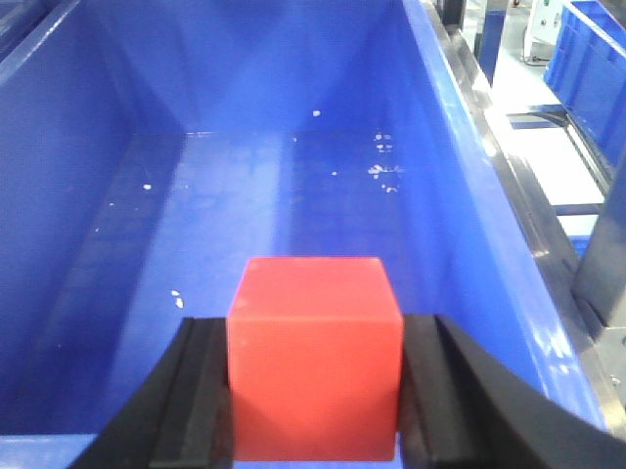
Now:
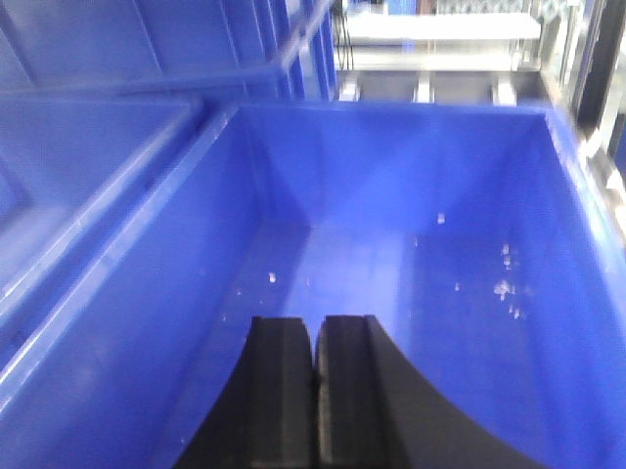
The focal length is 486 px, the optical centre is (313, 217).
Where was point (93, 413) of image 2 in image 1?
out of view
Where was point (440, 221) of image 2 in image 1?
[315, 115]
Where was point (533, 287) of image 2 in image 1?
[402, 164]
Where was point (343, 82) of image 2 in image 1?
out of view
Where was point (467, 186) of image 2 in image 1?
[335, 74]
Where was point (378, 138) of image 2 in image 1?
[240, 28]
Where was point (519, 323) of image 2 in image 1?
[391, 196]
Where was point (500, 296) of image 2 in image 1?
[374, 175]
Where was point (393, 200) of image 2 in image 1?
[267, 98]
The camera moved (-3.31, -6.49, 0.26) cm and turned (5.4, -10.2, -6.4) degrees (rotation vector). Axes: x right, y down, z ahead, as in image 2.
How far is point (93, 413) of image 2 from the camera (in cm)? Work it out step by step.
Same point in image 1: out of view, so can't triangulate
Depth by eye ≈ 32.5 cm
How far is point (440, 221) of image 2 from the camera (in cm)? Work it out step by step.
Same point in image 1: (315, 115)
Lens distortion: small
Corrected for the turn = (315, 115) rotated by (-5.4, 10.2, 6.4) degrees = (411, 166)
Shift in y = 166 − 221 = -55 px
Pixels from centre = 166 − 217 = -51 px
Depth = (focal length × move down − pixels from centre × move ahead) / shift = (486 × (-6.49) − (-51) × 0.26) / (-55) = (-3154.14 − (-13.26)) / (-55) = -3140.88 / (-55) = 57.1 cm
